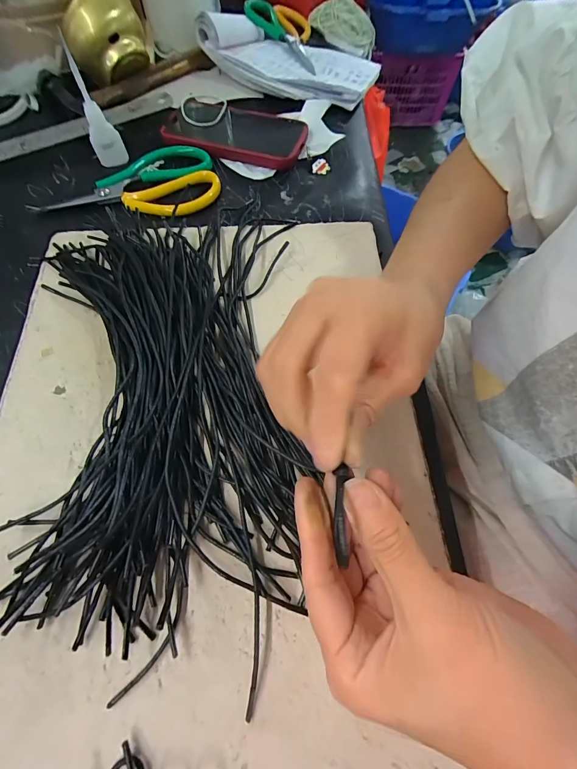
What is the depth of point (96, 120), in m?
0.334
